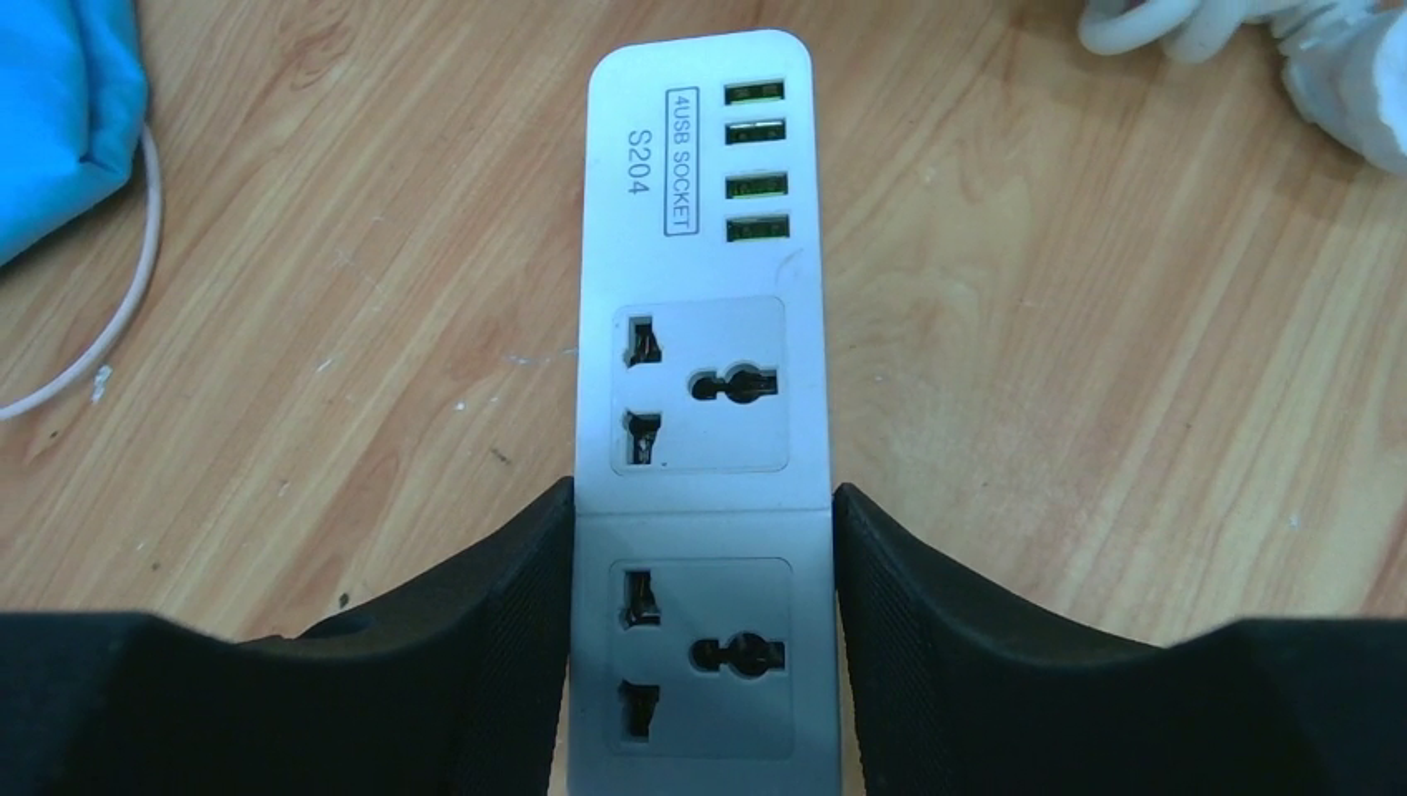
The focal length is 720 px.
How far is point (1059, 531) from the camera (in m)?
0.151
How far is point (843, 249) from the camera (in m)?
0.171
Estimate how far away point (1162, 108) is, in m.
0.168
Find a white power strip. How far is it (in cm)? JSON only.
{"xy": [705, 687], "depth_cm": 12.3}
